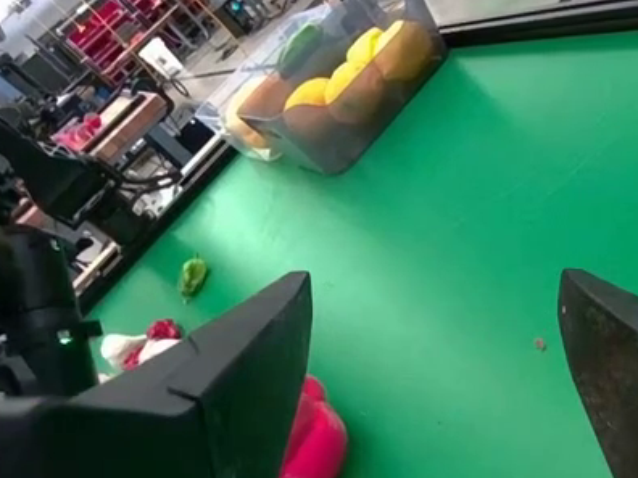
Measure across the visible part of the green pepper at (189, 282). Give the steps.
Real span ~ 4.1 cm
Edges: (182, 296), (201, 259)
Span in the image = sqrt((201 - 182)**2 + (296 - 259)**2) = 42 px
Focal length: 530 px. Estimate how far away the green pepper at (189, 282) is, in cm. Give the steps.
Depth = focal length * real span / span in the image = 530 * 4.1 / 42 = 51.7 cm
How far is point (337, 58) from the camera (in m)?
0.598
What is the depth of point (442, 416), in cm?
25.3
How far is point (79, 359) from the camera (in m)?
0.298
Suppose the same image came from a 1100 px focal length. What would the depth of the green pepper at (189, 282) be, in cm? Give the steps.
Depth = focal length * real span / span in the image = 1100 * 4.1 / 42 = 107.4 cm
